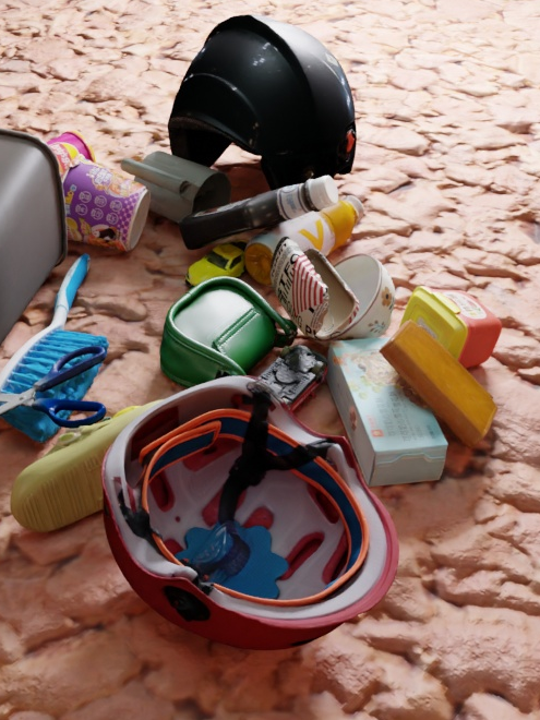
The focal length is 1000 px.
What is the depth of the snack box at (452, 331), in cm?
110.3
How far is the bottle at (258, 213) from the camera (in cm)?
119.3
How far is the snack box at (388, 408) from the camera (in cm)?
101.2
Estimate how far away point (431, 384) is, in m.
0.99
